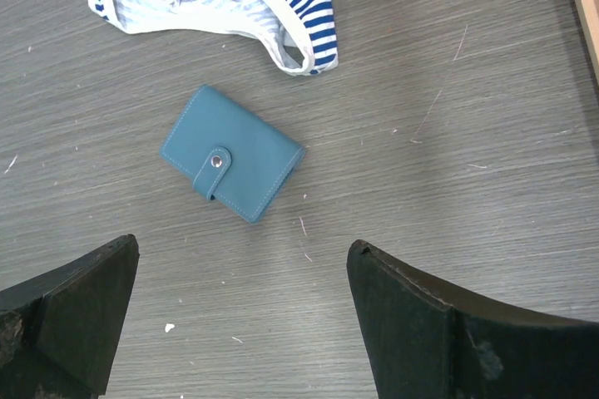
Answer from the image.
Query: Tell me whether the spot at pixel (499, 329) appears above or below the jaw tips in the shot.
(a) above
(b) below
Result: b
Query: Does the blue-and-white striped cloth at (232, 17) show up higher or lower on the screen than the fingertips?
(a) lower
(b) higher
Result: b
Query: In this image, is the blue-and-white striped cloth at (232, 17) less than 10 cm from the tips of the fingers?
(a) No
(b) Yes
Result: a
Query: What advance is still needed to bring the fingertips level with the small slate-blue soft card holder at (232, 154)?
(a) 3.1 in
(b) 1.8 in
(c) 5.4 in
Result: c
